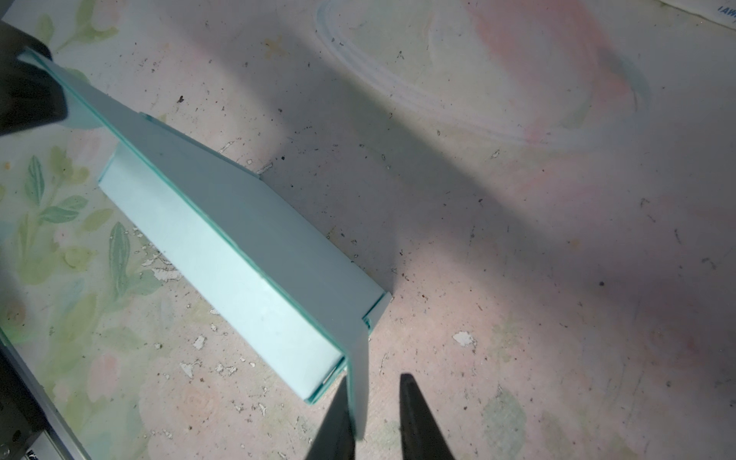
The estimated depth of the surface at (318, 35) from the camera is 23.4 centimeters.
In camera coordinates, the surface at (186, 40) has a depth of 25.2 centimeters.
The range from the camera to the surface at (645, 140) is 19.3 centimeters.
